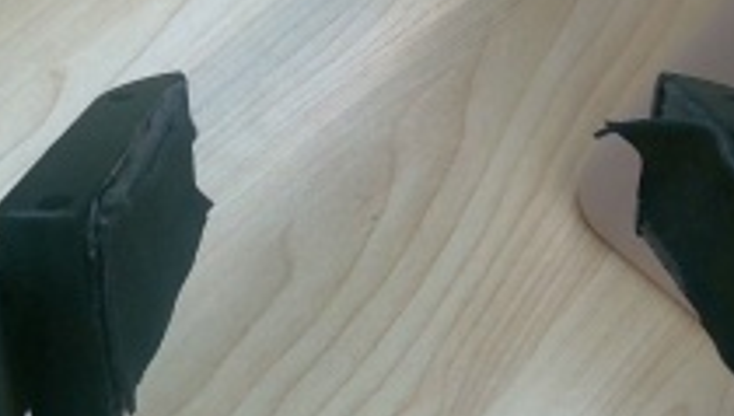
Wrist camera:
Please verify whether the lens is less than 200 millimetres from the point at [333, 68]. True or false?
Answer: false
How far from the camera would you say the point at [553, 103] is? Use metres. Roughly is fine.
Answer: 0.29 metres
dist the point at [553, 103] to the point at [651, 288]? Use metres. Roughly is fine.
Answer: 0.08 metres
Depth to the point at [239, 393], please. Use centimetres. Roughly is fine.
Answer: 23 centimetres
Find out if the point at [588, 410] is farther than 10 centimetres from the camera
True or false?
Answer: true
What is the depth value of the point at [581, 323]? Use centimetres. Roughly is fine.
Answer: 26 centimetres
